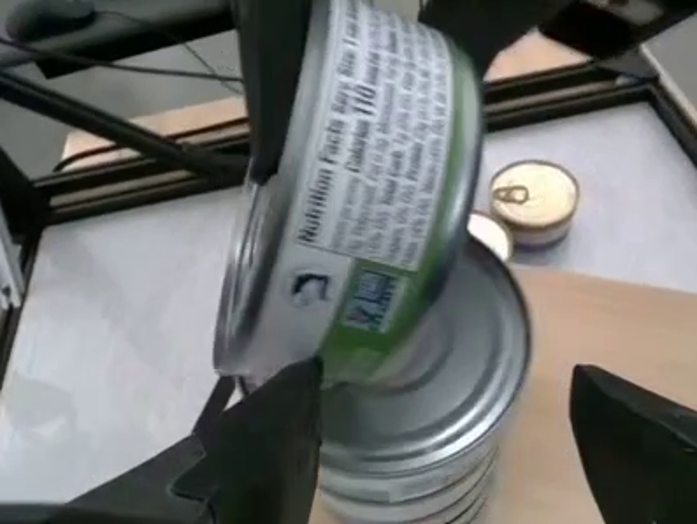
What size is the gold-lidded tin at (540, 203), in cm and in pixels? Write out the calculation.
Actual size ~ 7.9 cm
Endpoints: (490, 203), (576, 203)
Size in pixels = 576 - 490 = 86 px
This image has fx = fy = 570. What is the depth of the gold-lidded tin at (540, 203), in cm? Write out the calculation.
Distance from the camera = focal length * actual size / size in pixels = 570 * 7.9 / 86 = 52.4 cm
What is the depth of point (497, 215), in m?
0.535
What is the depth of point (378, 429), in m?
0.155
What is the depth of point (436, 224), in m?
0.106
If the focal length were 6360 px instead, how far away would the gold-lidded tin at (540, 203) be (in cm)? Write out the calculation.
Distance from the camera = focal length * actual size / size in pixels = 6360 * 7.9 / 86 = 584.2 cm
